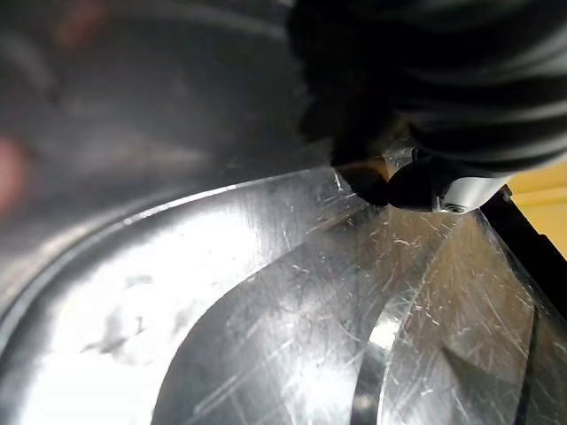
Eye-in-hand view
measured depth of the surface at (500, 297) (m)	0.13
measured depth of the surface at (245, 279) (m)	0.08
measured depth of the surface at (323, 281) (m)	0.08
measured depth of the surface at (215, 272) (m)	0.08
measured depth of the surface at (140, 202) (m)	0.10
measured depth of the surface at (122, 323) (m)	0.06
